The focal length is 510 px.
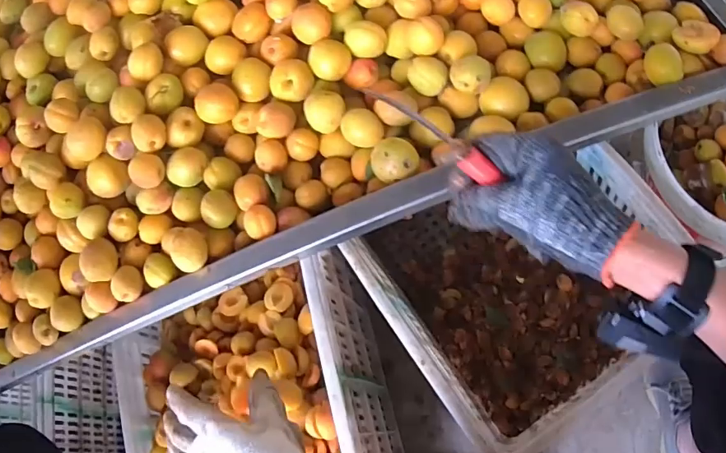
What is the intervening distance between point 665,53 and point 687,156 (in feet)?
0.928

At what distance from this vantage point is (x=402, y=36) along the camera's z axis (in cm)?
48.2

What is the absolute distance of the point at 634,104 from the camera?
1.314 feet

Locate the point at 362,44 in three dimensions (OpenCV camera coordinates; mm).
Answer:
(-2, -184, 486)

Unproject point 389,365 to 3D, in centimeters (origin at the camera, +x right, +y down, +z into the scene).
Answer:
(4.4, 23.2, 82.6)

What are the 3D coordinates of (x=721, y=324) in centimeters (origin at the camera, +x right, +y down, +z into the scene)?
(22.4, 5.6, 25.5)

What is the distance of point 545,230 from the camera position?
28.6 centimetres

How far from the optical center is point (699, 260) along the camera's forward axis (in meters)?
0.260

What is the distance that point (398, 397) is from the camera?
80.2 centimetres

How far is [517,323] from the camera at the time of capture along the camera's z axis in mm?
725

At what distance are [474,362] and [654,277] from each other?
1.685ft

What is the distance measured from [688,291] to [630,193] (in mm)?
354

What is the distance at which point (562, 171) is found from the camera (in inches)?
11.27

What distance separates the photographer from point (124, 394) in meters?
0.656

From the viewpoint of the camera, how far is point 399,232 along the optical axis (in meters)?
0.901
